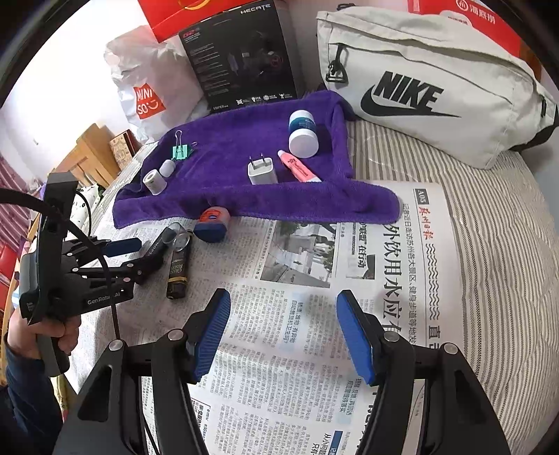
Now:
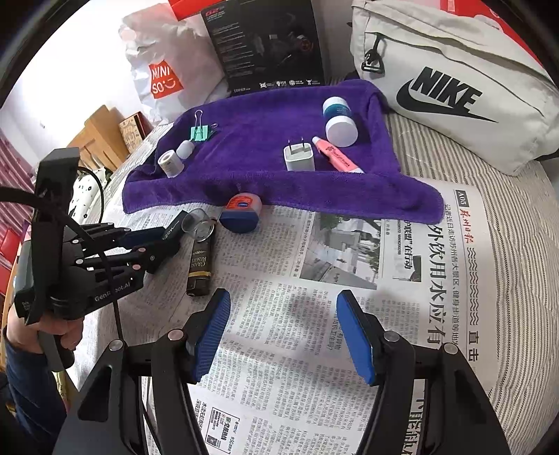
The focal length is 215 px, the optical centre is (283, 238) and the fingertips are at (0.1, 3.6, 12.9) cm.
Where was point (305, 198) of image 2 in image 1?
[267, 208]
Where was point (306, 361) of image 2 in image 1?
[263, 352]
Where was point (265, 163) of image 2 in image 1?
[236, 178]
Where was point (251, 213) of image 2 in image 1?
[219, 225]
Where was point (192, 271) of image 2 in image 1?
[171, 277]
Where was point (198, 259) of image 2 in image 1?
[176, 266]
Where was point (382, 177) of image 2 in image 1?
[332, 184]
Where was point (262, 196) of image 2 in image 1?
[230, 208]
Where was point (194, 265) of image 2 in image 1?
[173, 271]
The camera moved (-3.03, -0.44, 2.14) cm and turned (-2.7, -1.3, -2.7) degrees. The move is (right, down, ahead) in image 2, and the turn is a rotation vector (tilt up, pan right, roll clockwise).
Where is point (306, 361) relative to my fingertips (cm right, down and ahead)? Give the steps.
In image 1: (263, 352)
Lens distortion: too large to triangulate
Depth by eye: about 12.8 cm
Right of the camera: about 1.6 cm
Down from the camera: about 8.3 cm
Offset = (right, down, depth) - fingertips = (1.6, 8.3, 12.8) - (0.1, 3.6, 12.9) = (1.5, 4.7, -0.1) cm
Would closing now pinch that exact spot? no
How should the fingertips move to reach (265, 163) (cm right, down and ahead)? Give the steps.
In image 1: (236, 178)
Lens distortion: too large to triangulate
Depth by eye: about 23.8 cm
Right of the camera: about -2.1 cm
Down from the camera: about -8.6 cm
Offset = (right, down, depth) - fingertips = (-2.1, -8.6, 23.8) - (0.1, 3.6, 12.9) = (-2.2, -12.2, 10.9) cm
Would closing now pinch that exact spot? no
